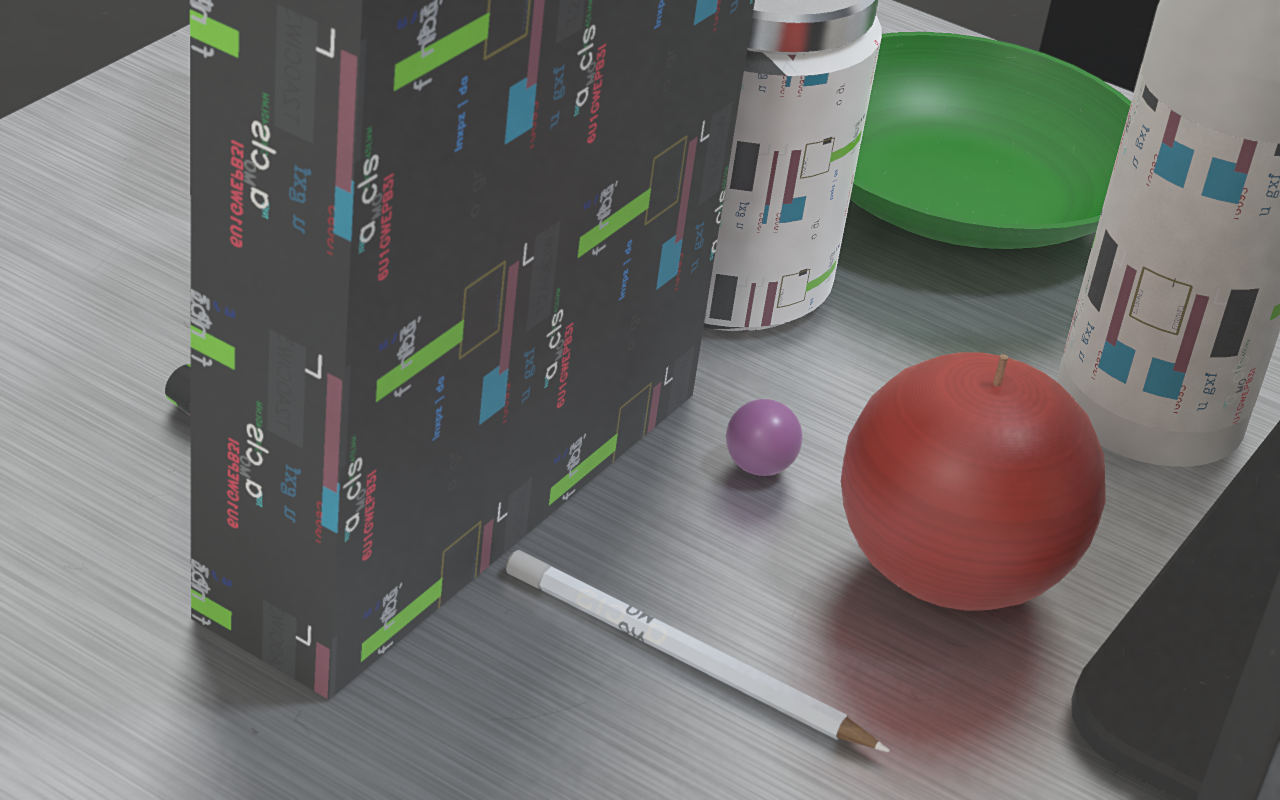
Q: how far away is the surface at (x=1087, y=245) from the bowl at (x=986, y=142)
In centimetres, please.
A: 7.5
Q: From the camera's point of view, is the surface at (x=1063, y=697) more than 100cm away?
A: Nope
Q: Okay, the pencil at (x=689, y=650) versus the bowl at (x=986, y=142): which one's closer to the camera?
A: pencil
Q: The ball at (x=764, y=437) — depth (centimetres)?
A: 76.6
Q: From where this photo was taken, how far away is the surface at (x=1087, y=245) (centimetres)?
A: 92.5
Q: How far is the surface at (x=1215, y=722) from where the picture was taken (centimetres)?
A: 69.6
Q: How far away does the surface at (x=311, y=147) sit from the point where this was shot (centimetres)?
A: 57.4
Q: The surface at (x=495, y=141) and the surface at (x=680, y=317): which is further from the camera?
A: surface at (x=680, y=317)
